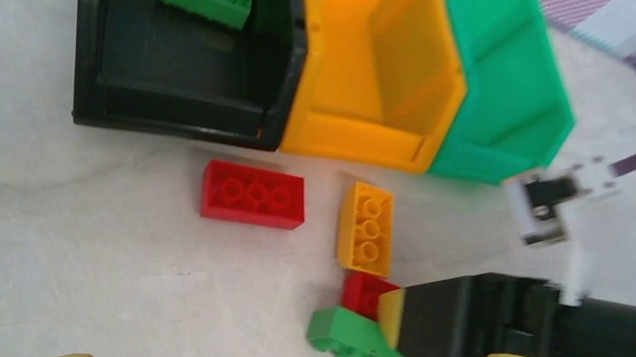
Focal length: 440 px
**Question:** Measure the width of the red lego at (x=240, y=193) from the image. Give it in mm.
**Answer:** roughly 35 millimetres

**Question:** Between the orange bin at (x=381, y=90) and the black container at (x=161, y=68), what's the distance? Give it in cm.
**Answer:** roughly 18.3 centimetres

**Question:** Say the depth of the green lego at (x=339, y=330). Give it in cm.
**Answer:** roughly 25.8 centimetres

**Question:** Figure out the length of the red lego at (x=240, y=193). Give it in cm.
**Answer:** roughly 6.5 centimetres

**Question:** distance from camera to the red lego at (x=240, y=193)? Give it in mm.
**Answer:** roughly 269 millimetres

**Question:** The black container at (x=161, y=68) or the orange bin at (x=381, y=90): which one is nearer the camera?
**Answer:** the black container

